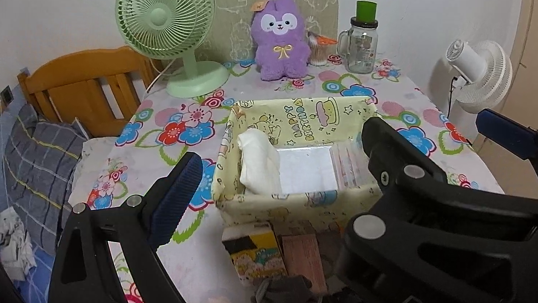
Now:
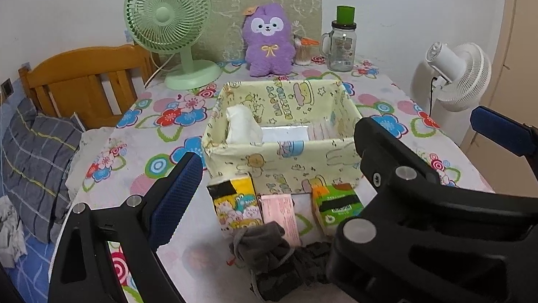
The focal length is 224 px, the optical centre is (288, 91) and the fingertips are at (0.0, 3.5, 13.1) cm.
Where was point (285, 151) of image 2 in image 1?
[314, 203]
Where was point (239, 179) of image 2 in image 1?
[259, 233]
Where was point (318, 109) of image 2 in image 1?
[344, 129]
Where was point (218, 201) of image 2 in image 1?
[236, 255]
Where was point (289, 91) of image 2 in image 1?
[311, 111]
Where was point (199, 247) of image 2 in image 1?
[217, 292]
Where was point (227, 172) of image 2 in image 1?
[244, 222]
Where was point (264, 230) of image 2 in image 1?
[289, 287]
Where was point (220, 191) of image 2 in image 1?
[238, 246]
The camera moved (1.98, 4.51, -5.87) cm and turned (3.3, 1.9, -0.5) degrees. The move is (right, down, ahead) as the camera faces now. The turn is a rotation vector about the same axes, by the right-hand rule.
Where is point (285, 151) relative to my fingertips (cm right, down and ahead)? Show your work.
In image 1: (314, 203)
Lens distortion: too large to triangulate
Estimated depth ≈ 23.4 cm
Right of the camera = (x − centre x) × depth ÷ focal length = (285 − 288) × 23.4 ÷ 224 = -0.3 cm
Down from the camera = (y − centre y) × depth ÷ focal length = (151 − 91) × 23.4 ÷ 224 = 6.3 cm
Offset = (right, down, depth) − fingertips = (-0.3, 6.3, 23.4) − (0.0, 3.5, 13.1) = (-0.3, 2.8, 10.3) cm
Between the fingers? no
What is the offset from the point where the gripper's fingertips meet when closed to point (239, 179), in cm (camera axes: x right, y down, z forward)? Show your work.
In image 1: (259, 233)
Lens distortion: too large to triangulate
Estimated depth ≈ 22.2 cm
Right of the camera ≈ -5.2 cm
Down from the camera ≈ 9.3 cm
Offset = (right, down, depth) − fingertips = (-5.2, 9.3, 22.2) − (0.0, 3.5, 13.1) = (-5.2, 5.8, 9.1) cm
Between the fingers? no
